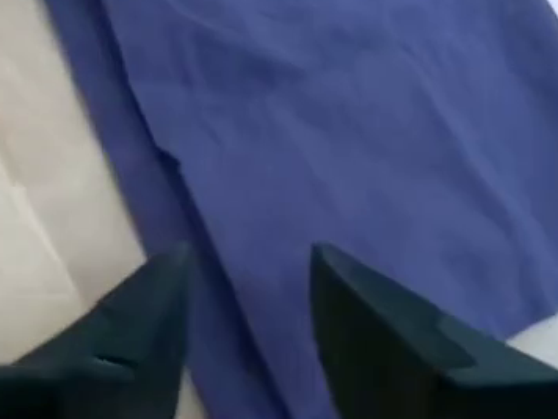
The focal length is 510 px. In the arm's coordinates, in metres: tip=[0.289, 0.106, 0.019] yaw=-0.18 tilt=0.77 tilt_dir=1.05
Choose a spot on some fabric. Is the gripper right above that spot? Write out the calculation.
Fabric: pixel (345, 93)
Going straight down, the gripper lands at: (203, 283)
Offset right in the picture ≈ 0.053 m
Offset up in the picture ≈ 0.070 m
Picture right, in the arm's axes = (cos(yaw), sin(yaw)) = (cos(-0.18), sin(-0.18)) = (0.984, -0.179)
Picture up, in the arm's axes = (-sin(yaw), cos(yaw)) = (0.179, 0.984)
Move = offset right · picture right + offset up · picture up = 0.053 · (0.984, -0.179) + 0.070 · (0.179, 0.984) = (0.065, 0.059) m
Goal = tip + move = (0.289, 0.106) + (0.065, 0.059) = (0.354, 0.165) m
Distance to move = √(0.065² + 0.059²) = 0.088 m
Lined up (within 0.02 m)? 0.088 ≥ 0.02, so no
